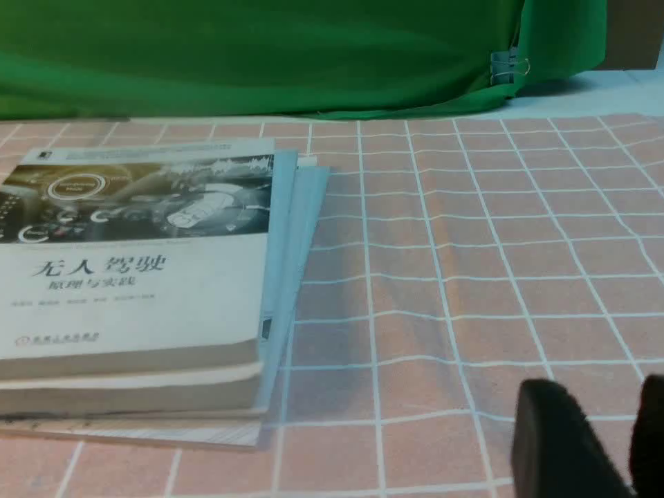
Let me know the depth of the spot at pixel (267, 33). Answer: roughly 53.3 centimeters
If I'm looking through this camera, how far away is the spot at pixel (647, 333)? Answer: roughly 30.7 centimeters
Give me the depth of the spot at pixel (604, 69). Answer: roughly 64.0 centimeters
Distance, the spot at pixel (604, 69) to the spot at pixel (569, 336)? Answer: roughly 43.5 centimeters
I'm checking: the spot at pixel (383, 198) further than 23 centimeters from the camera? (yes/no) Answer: yes
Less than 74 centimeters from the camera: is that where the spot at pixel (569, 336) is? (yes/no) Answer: yes
